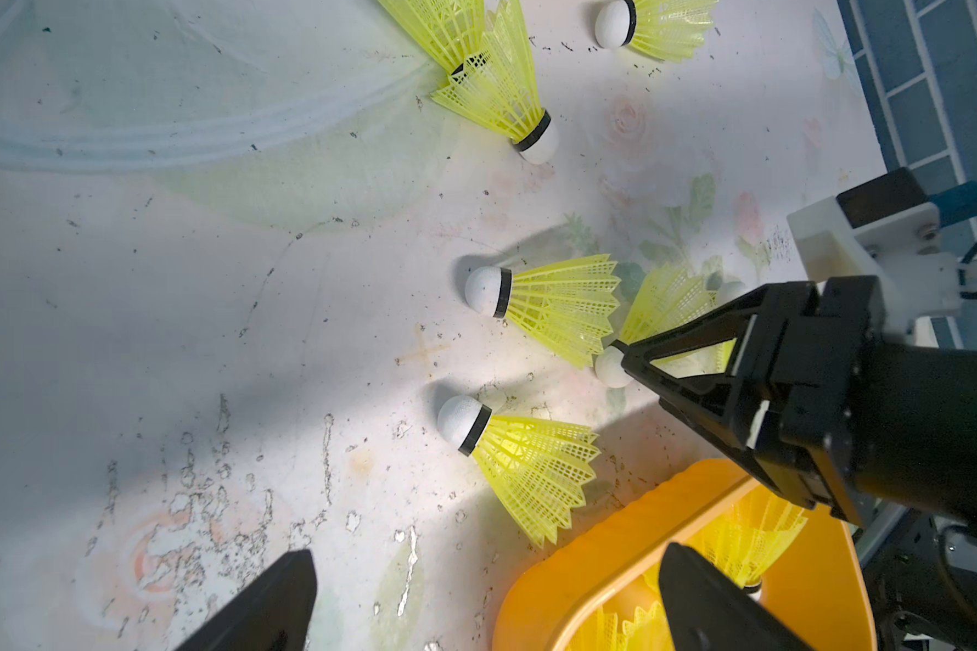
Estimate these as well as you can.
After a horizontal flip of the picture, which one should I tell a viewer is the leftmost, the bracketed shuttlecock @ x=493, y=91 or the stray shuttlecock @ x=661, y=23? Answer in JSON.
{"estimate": "the stray shuttlecock"}
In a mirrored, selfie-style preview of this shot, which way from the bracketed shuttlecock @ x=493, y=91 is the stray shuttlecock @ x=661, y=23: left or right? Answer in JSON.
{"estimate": "left"}
